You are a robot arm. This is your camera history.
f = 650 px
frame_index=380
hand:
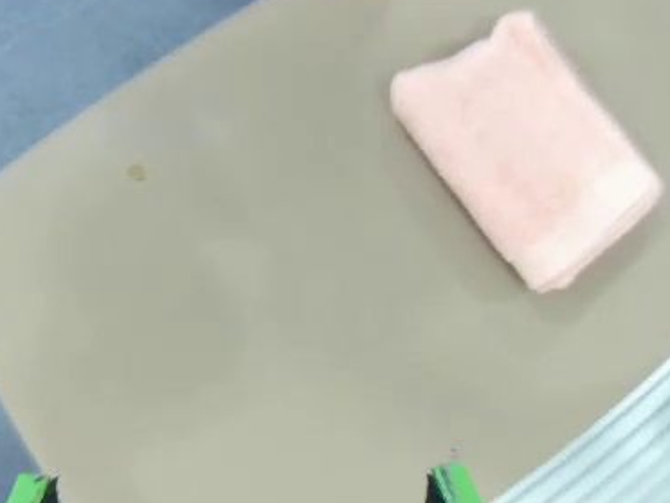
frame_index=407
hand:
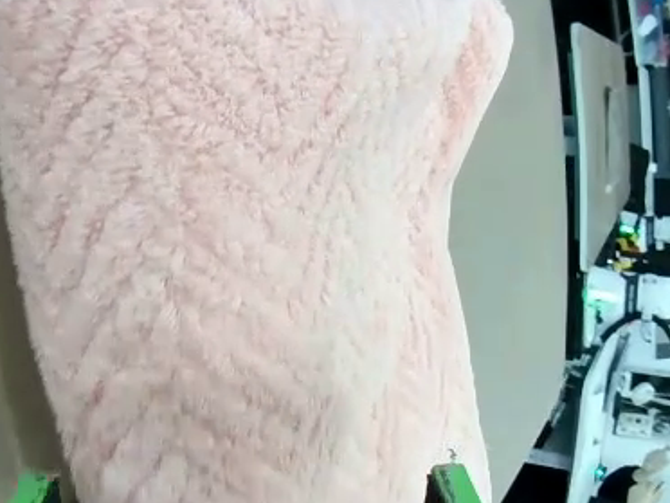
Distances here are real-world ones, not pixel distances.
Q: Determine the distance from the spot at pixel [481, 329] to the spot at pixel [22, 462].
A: ~36.0 cm
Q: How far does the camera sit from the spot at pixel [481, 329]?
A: ~45.7 cm
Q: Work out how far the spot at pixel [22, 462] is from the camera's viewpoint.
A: ~14.8 cm
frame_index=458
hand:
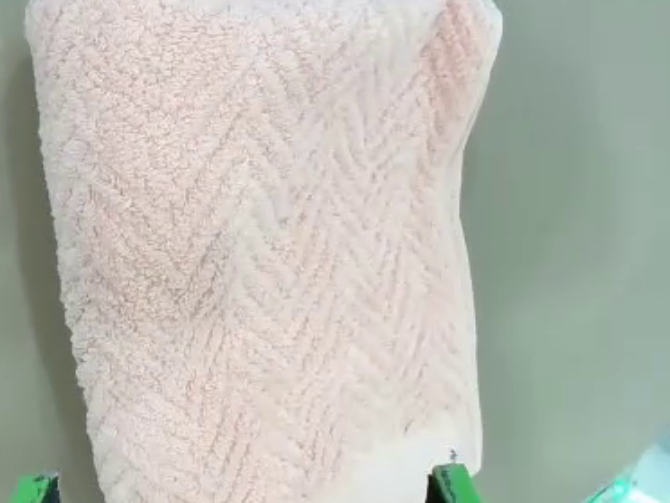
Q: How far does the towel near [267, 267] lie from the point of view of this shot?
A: ~22.4 cm
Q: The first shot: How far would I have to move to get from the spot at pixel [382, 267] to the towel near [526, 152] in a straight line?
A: ~18.8 cm
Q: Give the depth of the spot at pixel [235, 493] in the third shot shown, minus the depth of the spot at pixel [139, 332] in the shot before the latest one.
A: 11.1 cm
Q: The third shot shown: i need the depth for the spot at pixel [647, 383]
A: ~59.9 cm
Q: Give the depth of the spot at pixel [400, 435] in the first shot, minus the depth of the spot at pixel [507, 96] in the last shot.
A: 22.9 cm
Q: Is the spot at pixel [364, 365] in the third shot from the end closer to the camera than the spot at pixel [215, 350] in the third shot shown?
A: no
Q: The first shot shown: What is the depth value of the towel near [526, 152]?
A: ~63.3 cm
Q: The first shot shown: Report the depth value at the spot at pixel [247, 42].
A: ~71.8 cm
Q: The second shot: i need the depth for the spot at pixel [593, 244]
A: ~155.3 cm
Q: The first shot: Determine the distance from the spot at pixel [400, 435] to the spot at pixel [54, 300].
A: ~38.8 cm
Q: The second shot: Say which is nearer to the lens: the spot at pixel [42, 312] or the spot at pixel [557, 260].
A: the spot at pixel [42, 312]
